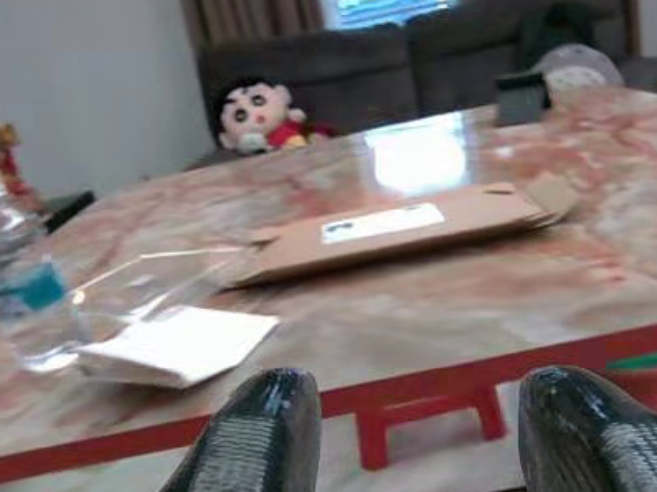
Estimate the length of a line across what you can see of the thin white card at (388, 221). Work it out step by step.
Real size ≈ 10.4 cm
Endpoints: (323, 235), (439, 211)
Size in pixels = sqrt((439 - 323)^2 + (235 - 211)^2) = 118 px
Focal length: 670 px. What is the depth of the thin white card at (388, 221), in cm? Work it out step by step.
Depth = focal length * real size / size in pixels = 670 * 10.4 / 118 = 59.1 cm
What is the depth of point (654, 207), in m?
0.53
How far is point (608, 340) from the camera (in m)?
0.37
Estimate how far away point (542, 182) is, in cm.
64.8
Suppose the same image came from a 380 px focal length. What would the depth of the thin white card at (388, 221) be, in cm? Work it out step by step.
Depth = focal length * real size / size in pixels = 380 * 10.4 / 118 = 33.5 cm
